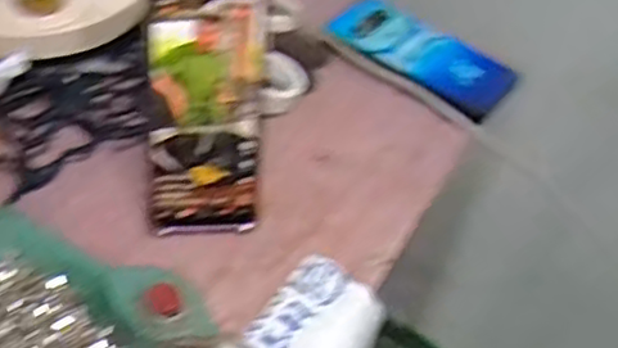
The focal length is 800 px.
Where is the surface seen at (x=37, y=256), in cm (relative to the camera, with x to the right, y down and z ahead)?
(-15.3, 4.7, 43.4)

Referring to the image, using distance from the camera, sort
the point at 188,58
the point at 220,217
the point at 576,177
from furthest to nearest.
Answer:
the point at 576,177
the point at 220,217
the point at 188,58

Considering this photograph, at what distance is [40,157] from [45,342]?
8.17 inches

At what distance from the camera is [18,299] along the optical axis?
41.7cm

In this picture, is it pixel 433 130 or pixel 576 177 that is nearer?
pixel 433 130

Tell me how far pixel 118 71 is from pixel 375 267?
257 mm

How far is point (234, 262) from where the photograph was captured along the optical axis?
53.5cm

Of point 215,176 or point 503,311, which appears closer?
point 215,176

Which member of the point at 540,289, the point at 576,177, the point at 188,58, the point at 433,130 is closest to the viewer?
the point at 188,58

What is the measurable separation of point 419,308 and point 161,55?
0.937m

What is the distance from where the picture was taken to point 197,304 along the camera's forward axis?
0.435 meters

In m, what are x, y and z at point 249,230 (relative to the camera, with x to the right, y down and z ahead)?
(-0.042, 0.040, 0.559)

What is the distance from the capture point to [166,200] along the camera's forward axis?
0.543 meters

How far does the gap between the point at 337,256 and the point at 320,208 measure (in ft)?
0.128

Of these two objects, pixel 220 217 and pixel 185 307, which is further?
pixel 220 217

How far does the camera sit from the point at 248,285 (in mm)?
529

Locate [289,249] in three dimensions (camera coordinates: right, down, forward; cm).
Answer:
(-1.5, 5.4, 57.1)

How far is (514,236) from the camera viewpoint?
3.935ft

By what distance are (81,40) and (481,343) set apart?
0.940m

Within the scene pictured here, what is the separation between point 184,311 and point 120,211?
15.0 centimetres

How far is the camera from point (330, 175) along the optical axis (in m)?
0.611

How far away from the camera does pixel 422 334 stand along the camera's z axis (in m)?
1.388

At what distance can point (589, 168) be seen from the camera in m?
1.086
